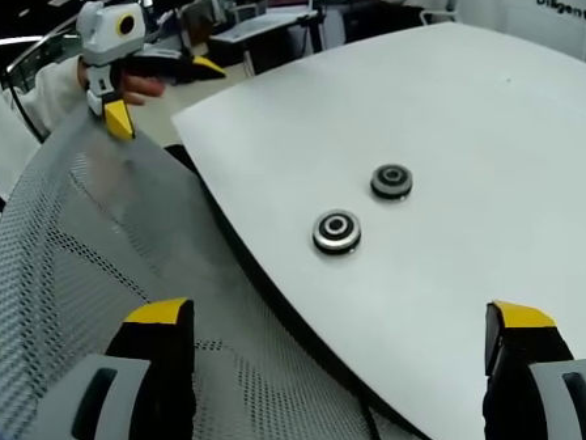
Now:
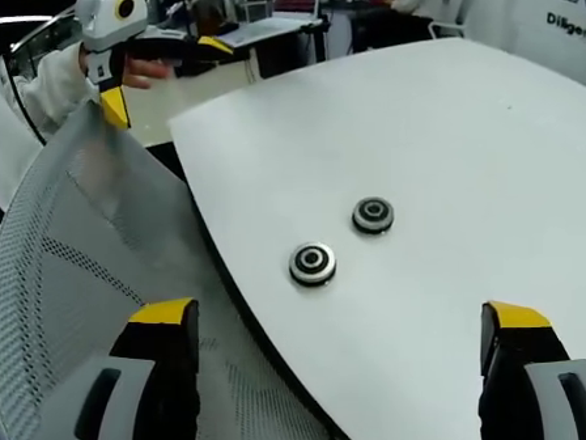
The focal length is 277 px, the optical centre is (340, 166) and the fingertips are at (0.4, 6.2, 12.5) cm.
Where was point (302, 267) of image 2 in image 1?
[327, 235]
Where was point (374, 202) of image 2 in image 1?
[392, 168]
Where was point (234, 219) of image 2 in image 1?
[249, 198]
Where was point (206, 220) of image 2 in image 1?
[219, 203]
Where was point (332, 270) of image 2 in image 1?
[356, 237]
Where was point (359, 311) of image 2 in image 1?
[382, 283]
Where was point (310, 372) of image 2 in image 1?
[343, 343]
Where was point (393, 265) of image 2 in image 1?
[413, 232]
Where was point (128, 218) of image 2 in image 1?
[136, 218]
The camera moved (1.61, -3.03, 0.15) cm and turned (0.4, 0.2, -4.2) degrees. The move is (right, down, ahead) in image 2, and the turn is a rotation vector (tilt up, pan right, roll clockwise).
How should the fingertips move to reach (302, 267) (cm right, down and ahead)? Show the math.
Match in image 1: (327, 235)
Lens distortion: too large to triangulate
Estimated depth: about 23.1 cm
Right of the camera: about -3.4 cm
Down from the camera: about 8.9 cm
Offset = (right, down, depth) - fingertips = (-3.4, 8.9, 23.1) - (0.4, 6.2, 12.5) = (-3.8, 2.7, 10.6) cm
Would the fingertips close on that exact spot? no
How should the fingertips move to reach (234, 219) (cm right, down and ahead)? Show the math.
Match in image 1: (249, 198)
Lens distortion: too large to triangulate
Estimated depth: about 30.3 cm
Right of the camera: about -12.4 cm
Down from the camera: about 6.2 cm
Offset = (right, down, depth) - fingertips = (-12.4, 6.2, 30.3) - (0.4, 6.2, 12.5) = (-12.8, 0.0, 17.8) cm
Would the fingertips close on that exact spot? no
